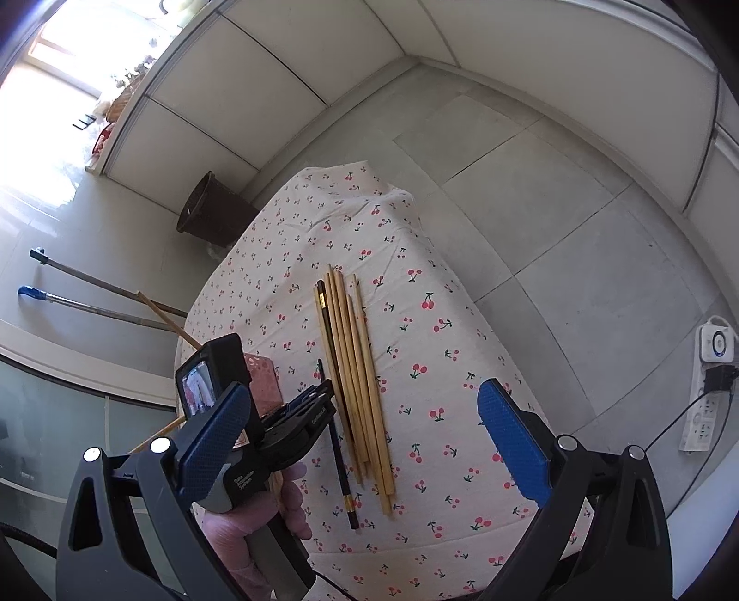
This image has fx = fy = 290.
In camera coordinates, pixel 439,243 has a depth of 0.589 meters.
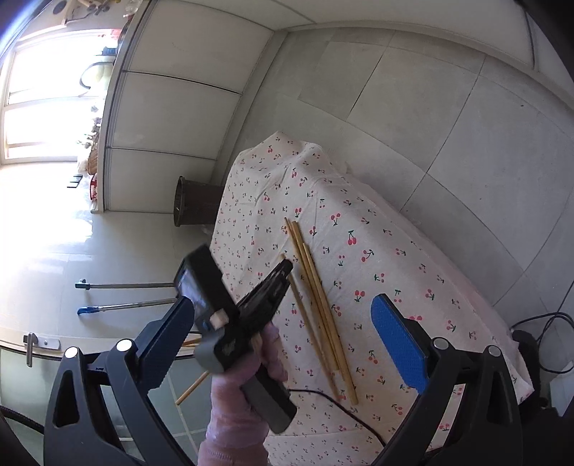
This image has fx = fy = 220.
In camera coordinates, pixel 451,118 has a depth of 0.318 meters.
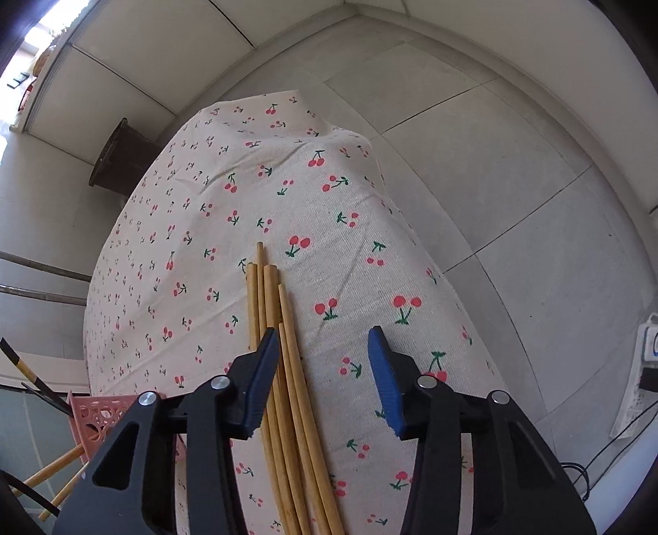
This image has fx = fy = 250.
In camera coordinates, pixel 197,234 has a depth of 0.190 meters.
